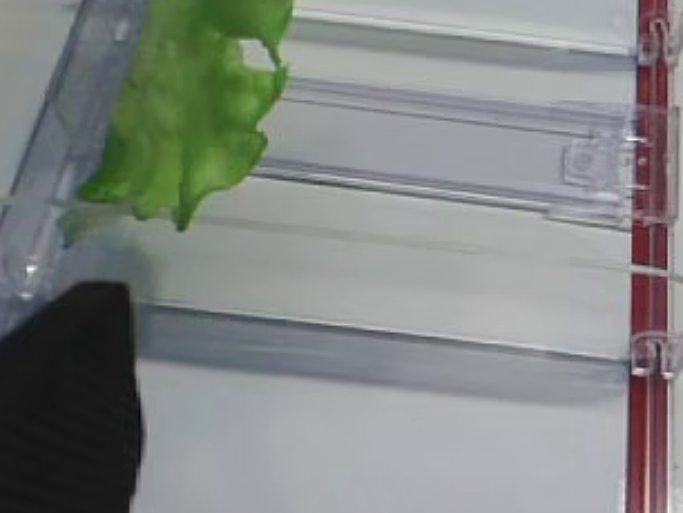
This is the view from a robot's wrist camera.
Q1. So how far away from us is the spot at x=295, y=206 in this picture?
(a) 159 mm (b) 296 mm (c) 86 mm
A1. b

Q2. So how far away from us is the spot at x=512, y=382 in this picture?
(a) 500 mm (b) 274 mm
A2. b

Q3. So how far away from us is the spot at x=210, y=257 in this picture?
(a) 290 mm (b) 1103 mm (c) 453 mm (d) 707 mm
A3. a

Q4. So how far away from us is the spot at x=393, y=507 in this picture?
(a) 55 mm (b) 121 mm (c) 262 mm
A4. c

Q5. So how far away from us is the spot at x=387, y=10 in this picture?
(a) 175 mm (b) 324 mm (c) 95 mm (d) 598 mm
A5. b

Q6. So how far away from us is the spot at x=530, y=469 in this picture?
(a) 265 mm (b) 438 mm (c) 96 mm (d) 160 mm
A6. a

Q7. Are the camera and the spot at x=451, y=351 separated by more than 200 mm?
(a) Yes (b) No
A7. a

